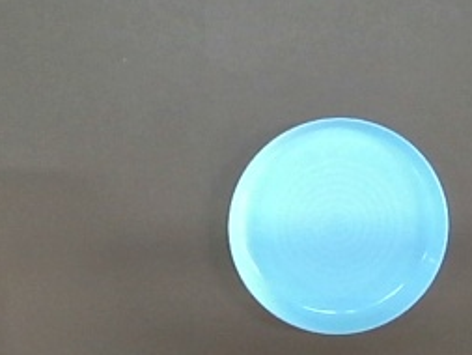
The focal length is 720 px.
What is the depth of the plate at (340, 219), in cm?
61.4
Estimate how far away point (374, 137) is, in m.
0.604
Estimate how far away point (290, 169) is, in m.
0.611
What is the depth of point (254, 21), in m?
0.597
